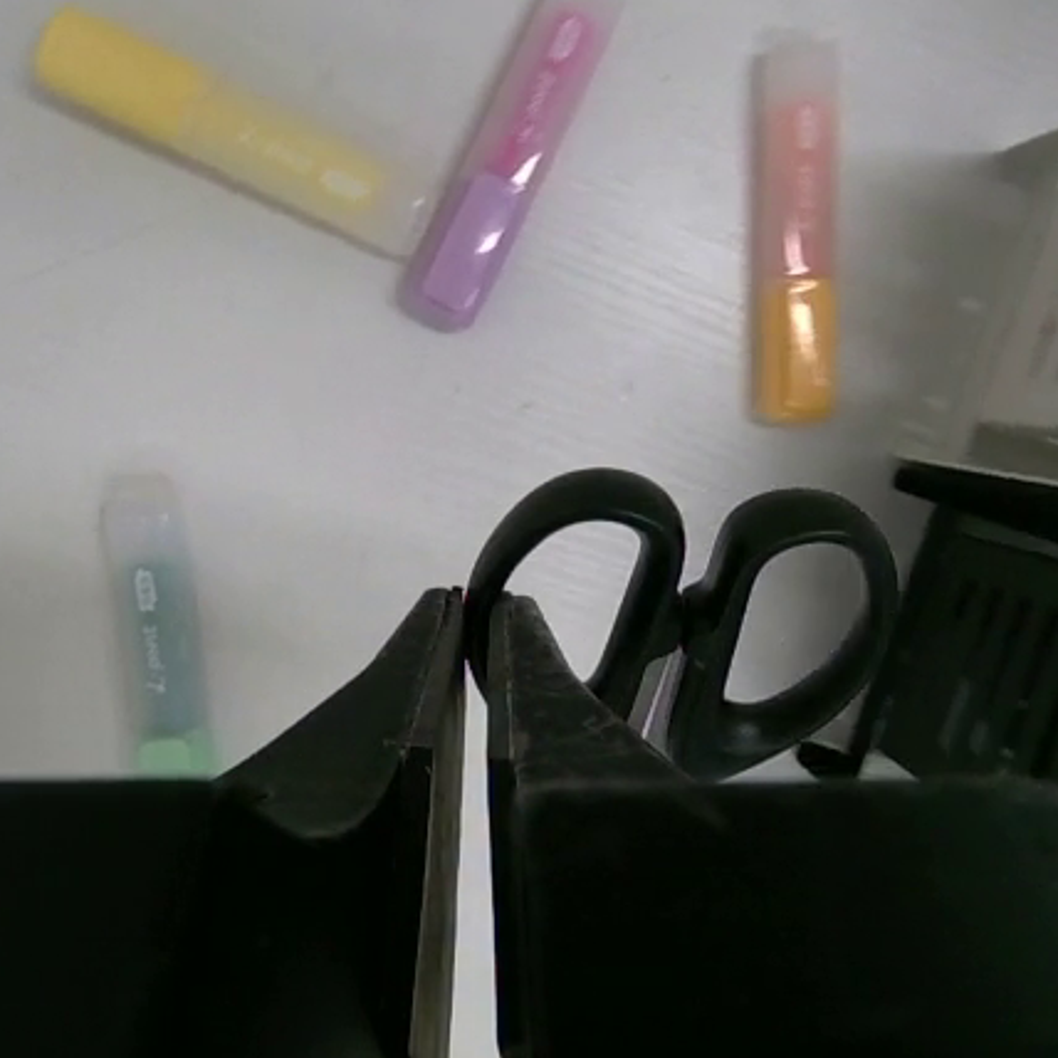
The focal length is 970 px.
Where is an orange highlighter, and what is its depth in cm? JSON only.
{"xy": [797, 184], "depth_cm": 29.9}
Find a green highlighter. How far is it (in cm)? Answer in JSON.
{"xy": [144, 522], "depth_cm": 29.1}
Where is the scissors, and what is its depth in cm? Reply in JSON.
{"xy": [671, 646], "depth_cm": 14.8}
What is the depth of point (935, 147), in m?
0.316
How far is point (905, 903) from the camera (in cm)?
3.1
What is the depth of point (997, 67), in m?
0.316
